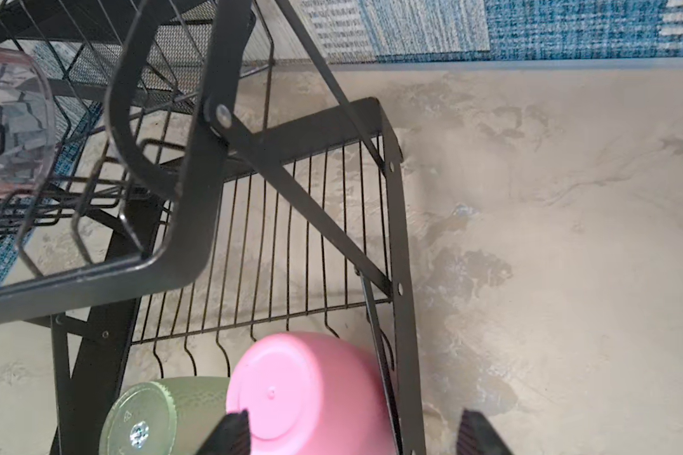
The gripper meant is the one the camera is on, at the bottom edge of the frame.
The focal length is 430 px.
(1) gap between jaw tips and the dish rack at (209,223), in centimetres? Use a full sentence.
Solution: The dish rack at (209,223) sits 7.5 cm from the gripper's fingertips.
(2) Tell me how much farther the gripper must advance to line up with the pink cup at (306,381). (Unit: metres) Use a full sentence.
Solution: Counting only the direction the gripper points, the pink cup at (306,381) is ahead of the jaw tips by 0.090 m.
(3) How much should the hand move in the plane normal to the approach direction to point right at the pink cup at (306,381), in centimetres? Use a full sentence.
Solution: The in-plane displacement from the gripper axis to the pink cup at (306,381) amounts to 2.1 cm left and 8.4 cm down.
